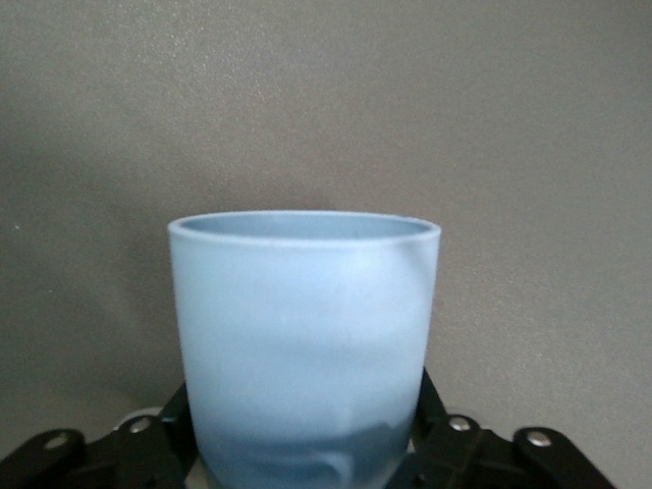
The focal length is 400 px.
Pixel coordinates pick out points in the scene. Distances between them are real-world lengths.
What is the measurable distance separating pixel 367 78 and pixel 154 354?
144 mm

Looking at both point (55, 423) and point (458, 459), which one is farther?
point (55, 423)

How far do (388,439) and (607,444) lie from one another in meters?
0.14

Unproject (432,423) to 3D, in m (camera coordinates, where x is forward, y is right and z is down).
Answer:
(0.115, 0.031, 0.052)

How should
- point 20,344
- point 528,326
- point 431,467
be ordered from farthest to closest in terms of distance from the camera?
point 528,326
point 20,344
point 431,467

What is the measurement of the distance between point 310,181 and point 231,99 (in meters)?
0.05

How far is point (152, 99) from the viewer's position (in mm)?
156

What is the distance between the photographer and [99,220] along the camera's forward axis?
6.05 inches

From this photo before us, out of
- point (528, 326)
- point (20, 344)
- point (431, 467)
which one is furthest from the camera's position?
point (528, 326)

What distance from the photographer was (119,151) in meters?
0.15

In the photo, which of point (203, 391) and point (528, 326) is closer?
point (203, 391)

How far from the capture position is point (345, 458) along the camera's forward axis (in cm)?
10.5

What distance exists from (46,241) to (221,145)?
0.253 ft

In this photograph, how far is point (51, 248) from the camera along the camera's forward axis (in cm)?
15.1

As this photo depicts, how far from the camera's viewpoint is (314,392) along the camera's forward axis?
9.7 cm

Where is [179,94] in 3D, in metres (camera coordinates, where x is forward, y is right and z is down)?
(0.158, -0.060, -0.061)

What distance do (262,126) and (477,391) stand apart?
0.488ft

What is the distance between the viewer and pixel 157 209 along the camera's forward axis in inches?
6.18

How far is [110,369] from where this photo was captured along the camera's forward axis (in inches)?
6.09

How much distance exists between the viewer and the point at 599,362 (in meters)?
0.19

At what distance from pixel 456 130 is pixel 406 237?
0.10 metres

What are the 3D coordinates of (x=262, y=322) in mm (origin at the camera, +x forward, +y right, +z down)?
(91, -15, 18)

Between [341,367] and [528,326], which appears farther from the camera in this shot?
[528,326]
